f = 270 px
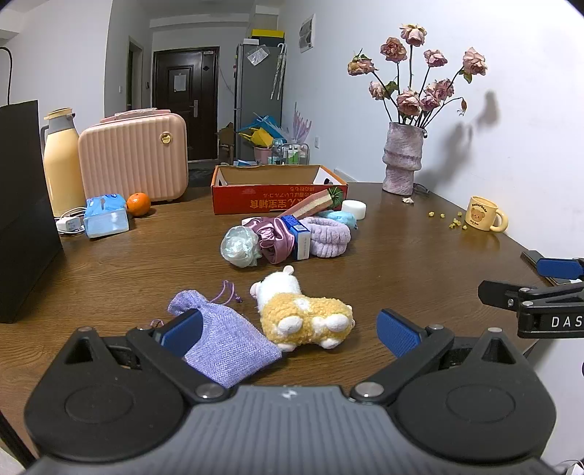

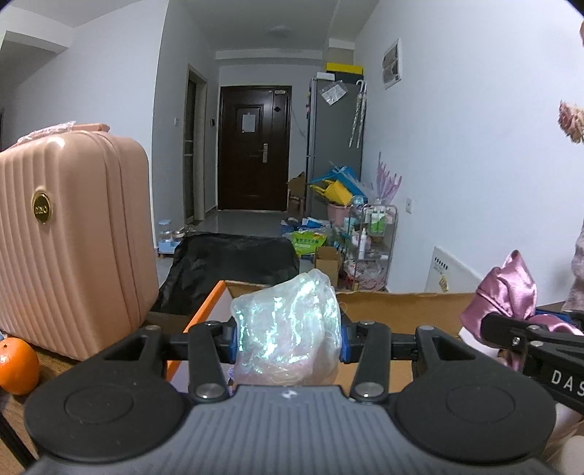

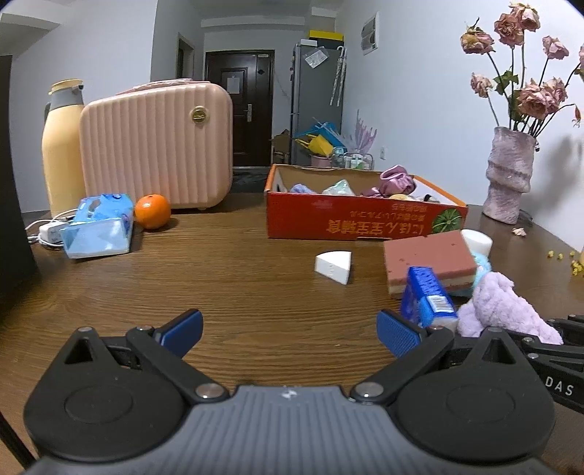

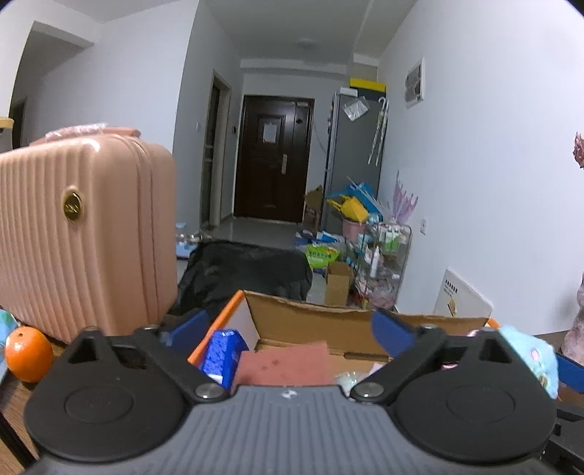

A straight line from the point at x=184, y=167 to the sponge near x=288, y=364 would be 274.9 centimeters long.
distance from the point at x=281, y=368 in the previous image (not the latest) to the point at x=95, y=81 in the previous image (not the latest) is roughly 310.9 centimeters
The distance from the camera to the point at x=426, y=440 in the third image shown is 3.9 centimeters.
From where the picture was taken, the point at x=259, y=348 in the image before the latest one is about 21.1 centimeters away.
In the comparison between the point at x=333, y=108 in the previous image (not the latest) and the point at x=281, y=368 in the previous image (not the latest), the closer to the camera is the point at x=281, y=368 in the previous image (not the latest).
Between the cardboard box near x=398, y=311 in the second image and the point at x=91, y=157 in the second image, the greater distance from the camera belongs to the cardboard box near x=398, y=311 in the second image.
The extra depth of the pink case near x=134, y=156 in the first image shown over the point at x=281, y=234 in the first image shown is 14.4 centimeters.
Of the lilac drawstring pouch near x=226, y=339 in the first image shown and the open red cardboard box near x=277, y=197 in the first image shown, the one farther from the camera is the open red cardboard box.
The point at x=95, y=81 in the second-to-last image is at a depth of 185.8 centimeters.
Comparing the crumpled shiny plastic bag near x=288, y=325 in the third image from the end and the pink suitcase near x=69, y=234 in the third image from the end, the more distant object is the pink suitcase.
